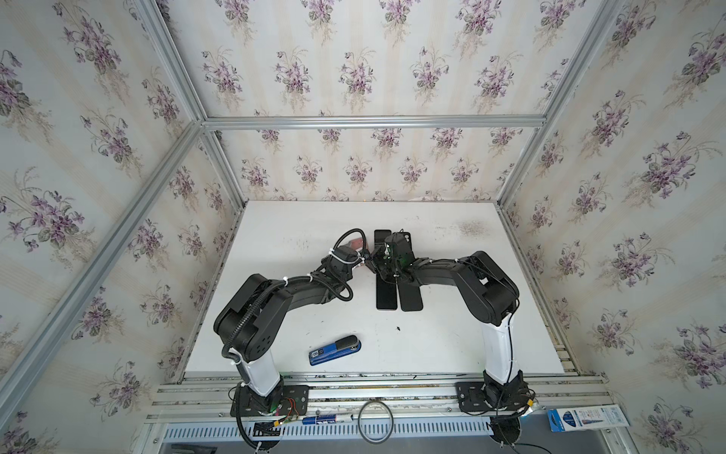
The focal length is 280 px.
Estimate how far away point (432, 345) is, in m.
0.845
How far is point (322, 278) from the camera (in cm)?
69.1
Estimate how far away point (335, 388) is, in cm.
77.3
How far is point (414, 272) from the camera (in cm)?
75.2
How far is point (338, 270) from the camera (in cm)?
74.3
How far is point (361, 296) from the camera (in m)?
0.947
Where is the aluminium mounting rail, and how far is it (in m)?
(407, 395), 0.758 m
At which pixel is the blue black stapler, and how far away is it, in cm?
(350, 343), 79.1 cm
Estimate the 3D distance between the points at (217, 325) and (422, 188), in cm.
99.1
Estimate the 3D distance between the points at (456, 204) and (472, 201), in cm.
8.5
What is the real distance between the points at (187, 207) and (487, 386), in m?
1.027
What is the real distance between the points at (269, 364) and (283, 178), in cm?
80.8
